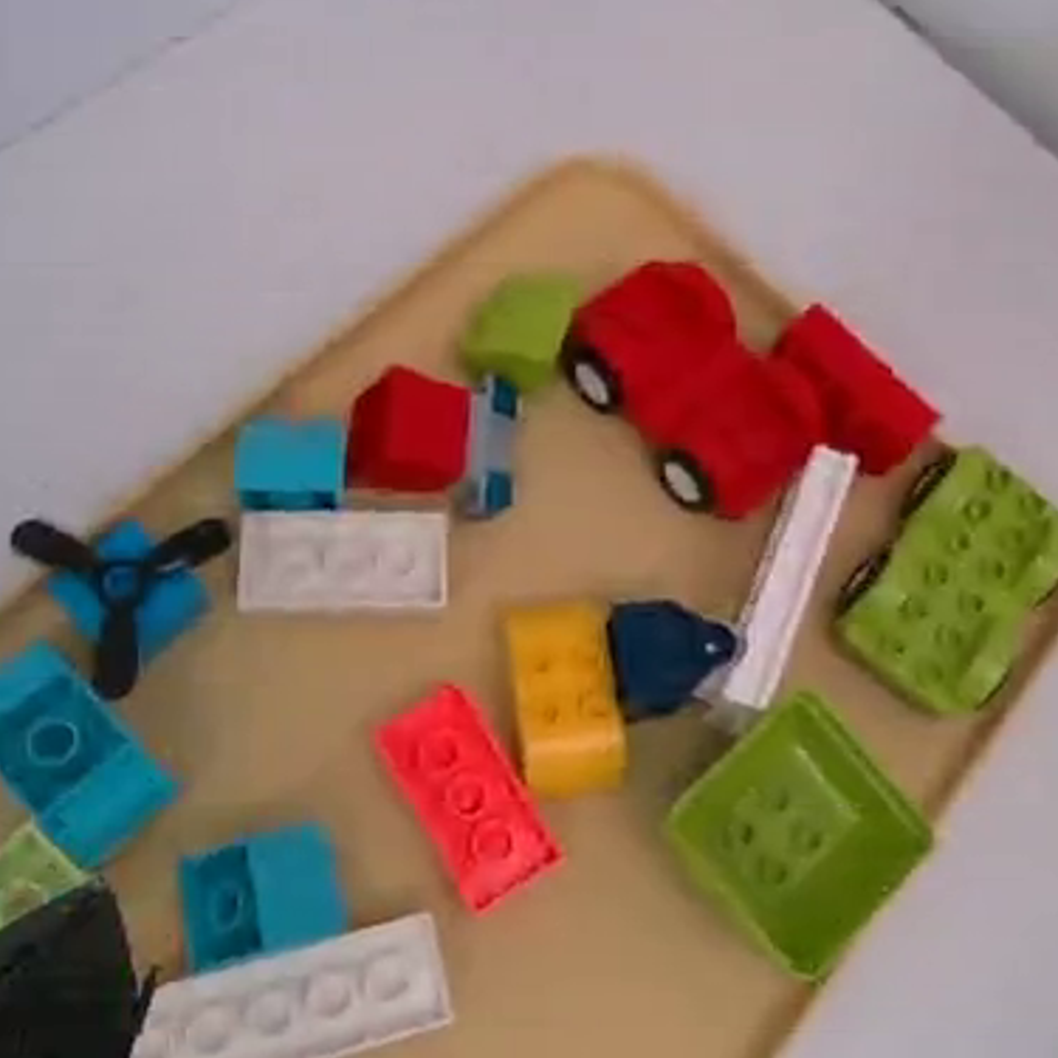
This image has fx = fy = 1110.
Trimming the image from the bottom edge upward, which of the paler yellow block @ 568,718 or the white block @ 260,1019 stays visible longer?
the paler yellow block
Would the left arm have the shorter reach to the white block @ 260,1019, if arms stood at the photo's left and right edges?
yes
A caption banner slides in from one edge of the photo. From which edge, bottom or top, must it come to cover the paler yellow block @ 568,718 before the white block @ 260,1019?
top
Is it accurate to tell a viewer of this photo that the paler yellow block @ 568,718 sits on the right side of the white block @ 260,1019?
yes
